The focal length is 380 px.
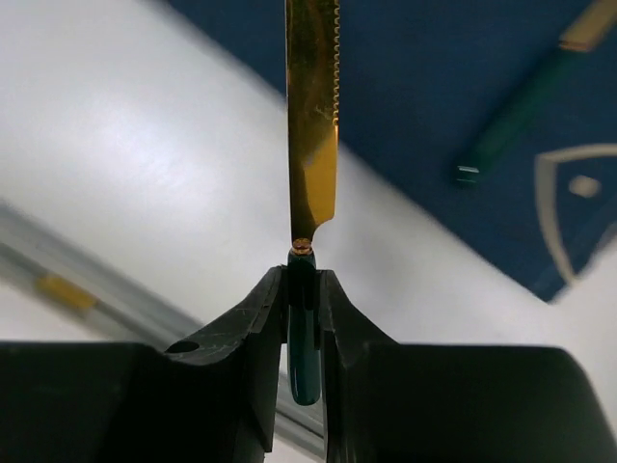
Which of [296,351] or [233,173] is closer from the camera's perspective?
[296,351]

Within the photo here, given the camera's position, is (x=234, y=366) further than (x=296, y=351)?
No

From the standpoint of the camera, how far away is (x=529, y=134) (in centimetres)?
21.0

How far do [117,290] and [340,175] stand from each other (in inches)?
6.60

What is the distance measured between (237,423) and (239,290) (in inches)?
7.58

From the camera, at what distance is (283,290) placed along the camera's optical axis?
12.8cm

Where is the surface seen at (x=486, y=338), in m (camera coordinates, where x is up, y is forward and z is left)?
(-0.076, 0.263, -0.118)

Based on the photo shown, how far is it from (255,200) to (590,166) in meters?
0.196

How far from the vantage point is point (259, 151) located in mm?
216

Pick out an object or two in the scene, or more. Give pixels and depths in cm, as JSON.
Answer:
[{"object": "placemat", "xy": [434, 87], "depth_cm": 20.1}, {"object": "knife", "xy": [311, 125], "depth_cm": 11.4}]

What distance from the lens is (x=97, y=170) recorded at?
221mm

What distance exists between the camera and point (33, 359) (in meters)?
0.033

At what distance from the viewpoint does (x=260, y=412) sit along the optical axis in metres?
0.081

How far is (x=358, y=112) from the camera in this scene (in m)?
0.205

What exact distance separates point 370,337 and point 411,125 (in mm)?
154

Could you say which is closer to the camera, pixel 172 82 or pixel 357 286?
pixel 172 82

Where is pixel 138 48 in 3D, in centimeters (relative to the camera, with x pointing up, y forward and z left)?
(9.5, 19.7, 9.4)

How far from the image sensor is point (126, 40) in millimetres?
195
